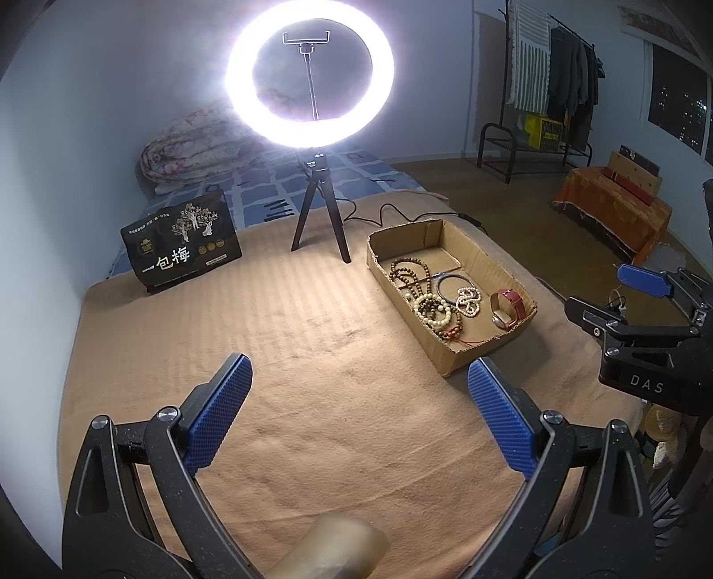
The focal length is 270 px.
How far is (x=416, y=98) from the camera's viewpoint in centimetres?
156.7

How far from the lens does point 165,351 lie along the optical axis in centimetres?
36.0

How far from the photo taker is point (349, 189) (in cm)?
78.0

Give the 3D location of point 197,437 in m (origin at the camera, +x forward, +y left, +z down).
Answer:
(0.058, 0.045, 0.044)

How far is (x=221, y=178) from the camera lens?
957 millimetres

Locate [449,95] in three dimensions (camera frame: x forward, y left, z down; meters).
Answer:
(1.612, -0.685, -1.376)

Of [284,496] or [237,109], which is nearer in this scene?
[284,496]

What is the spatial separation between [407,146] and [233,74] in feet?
5.748

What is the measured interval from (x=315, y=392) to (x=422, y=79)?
1.981 metres

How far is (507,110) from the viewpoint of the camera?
1635 millimetres

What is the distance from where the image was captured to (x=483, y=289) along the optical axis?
43.5 centimetres

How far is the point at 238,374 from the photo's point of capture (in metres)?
0.090

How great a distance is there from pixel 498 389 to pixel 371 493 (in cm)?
23.8

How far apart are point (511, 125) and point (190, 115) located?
2.260 meters

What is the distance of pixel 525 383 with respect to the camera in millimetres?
306

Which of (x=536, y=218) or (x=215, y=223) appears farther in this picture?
(x=536, y=218)

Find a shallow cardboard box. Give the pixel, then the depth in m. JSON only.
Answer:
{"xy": [462, 360], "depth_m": 0.305}

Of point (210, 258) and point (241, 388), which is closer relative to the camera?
point (241, 388)

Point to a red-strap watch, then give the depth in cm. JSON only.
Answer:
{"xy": [508, 305], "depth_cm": 36.2}
